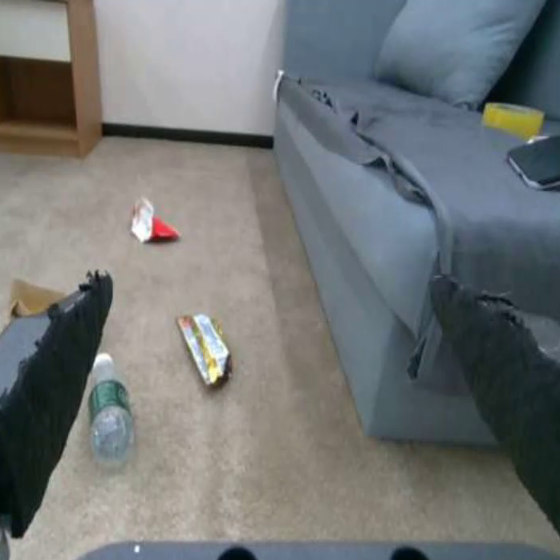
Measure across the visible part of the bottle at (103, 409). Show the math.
Real size ≈ 5.4 cm
Edges: (89, 410), (129, 408)
Size in the image = sqrt((129 - 89)^2 + (410 - 408)^2) = 40 px
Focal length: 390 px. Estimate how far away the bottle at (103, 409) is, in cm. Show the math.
Distance = focal length * real size / size in the image = 390 * 5.4 / 40 = 52.6 cm
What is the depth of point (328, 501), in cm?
54.2
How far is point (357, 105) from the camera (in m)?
0.885
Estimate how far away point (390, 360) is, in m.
0.561
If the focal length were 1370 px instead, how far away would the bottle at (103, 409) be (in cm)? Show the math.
Distance = focal length * real size / size in the image = 1370 * 5.4 / 40 = 185.0 cm
